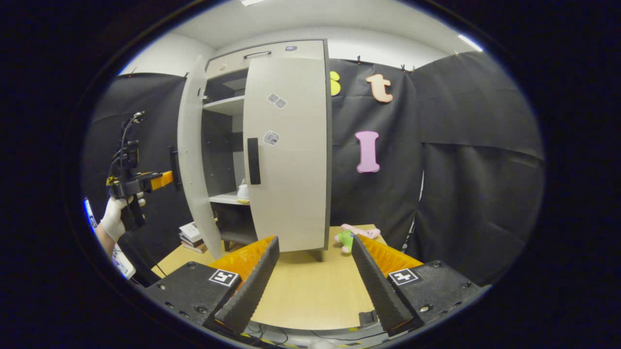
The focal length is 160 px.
Would the white shoe at x=242, y=190 be more than 90 centimetres from the camera in this shot? Return JSON. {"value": false}
Would the wooden table at x=310, y=291 be more than 23 centimetres from the camera in this shot? Return JSON. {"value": true}
Would point x=266, y=98 be more than 20 centimetres from the camera in this shot? Return JSON. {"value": true}
